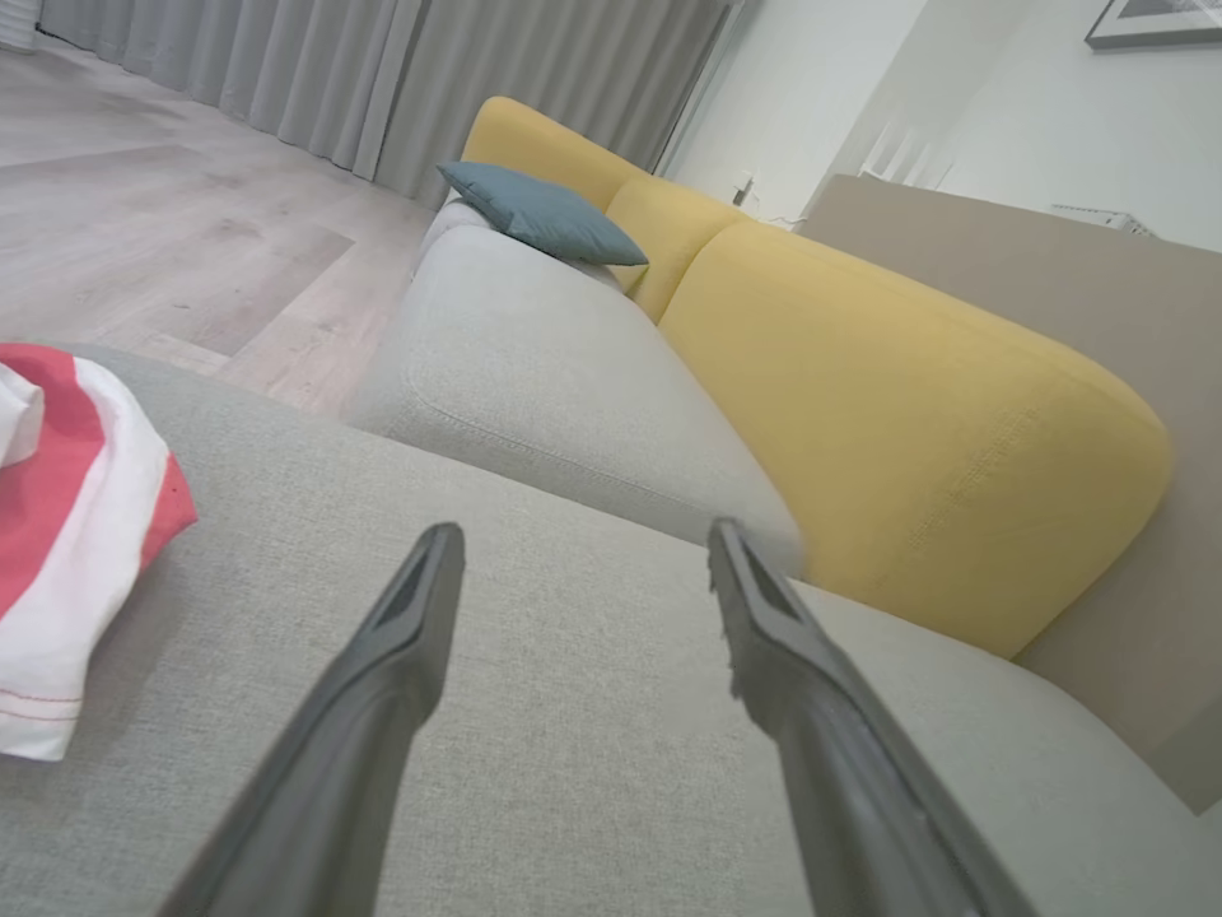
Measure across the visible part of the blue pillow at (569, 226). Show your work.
Physical size ~ 66.4 cm
Edge pixels: (438, 167), (647, 261)
Apparent size = sqrt((647 - 438)**2 + (261 - 167)**2) = 229 px
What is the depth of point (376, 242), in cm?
235.5
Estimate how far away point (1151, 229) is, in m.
1.132
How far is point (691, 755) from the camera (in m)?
0.305
